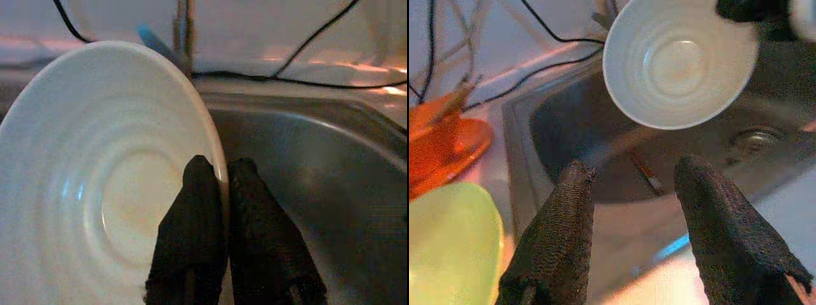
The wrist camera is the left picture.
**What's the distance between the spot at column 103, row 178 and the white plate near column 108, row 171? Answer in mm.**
It's about 6 mm.

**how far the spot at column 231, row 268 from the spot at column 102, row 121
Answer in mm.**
They're about 117 mm apart.

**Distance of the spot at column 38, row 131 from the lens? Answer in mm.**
Around 155 mm.

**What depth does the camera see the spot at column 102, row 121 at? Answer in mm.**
Roughly 152 mm from the viewpoint.

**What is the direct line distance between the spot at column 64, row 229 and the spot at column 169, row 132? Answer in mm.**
I'd say 95 mm.

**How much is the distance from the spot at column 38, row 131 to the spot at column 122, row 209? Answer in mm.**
72 mm

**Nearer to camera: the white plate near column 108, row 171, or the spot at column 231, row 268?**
Looks like the spot at column 231, row 268.

